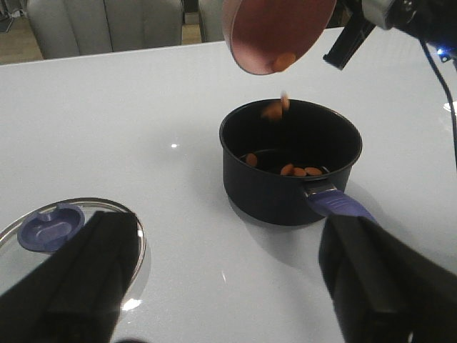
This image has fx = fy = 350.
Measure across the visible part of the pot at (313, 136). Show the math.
Physical size: about 15.3 cm
Opposite edges: (223, 165), (358, 157)
Size in the image = sqrt((358 - 223)^2 + (165 - 157)^2) = 135 px
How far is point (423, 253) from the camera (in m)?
0.390
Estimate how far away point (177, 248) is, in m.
0.394
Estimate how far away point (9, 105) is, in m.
0.634
